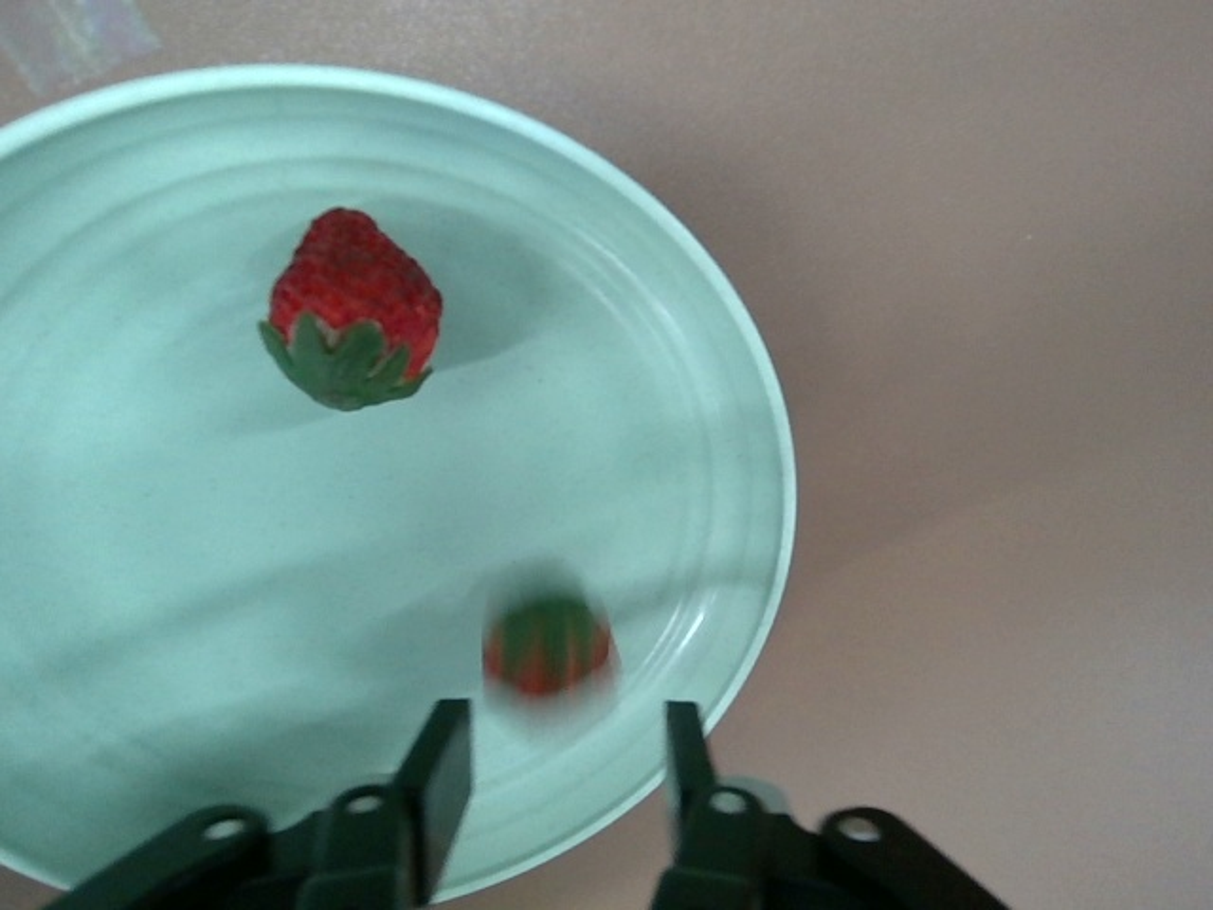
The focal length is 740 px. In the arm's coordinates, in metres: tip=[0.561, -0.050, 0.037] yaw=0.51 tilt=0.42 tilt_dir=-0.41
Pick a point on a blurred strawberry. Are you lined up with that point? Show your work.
Blurred strawberry: at (548, 647)
Going straight down, the gripper lands at: (550, 686)
Error right in the image ≈ 0.002 m
Error up in the image ≈ 0.007 m
Image right, in the arm's axes = (cos(yaw), sin(yaw)) = (cos(0.51), sin(0.51)) = (0.873, 0.488)
Image up, in the arm's axes = (-sin(yaw), cos(yaw)) = (-0.488, 0.873)
Move = error right · image right + error up · image up = 0.002 · (0.873, 0.488) + 0.007 · (-0.488, 0.873) = (-0.002, 0.007) m
Target = tip + move = (0.561, -0.050) + (-0.002, 0.007) = (0.559, -0.043) m
Length of the move = √((-0.002)² + 0.007²) = 0.007 m
Lined up (within 0.02 m)? 0.007 < 0.02, so yes
